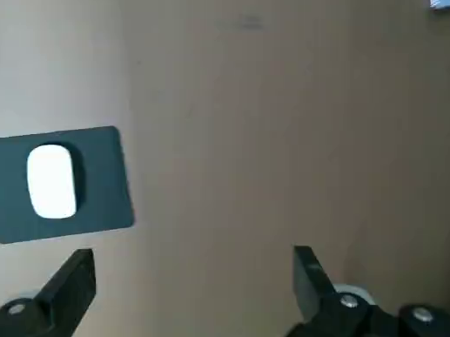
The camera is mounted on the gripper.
(1) Please report the left/right offset of the mouse from the gripper. (in mm) Count right as positive.
Solution: -226
(2) How far forward must the end effector still travel before its fingertips come level with the mouse? (in mm)
Solution: 316
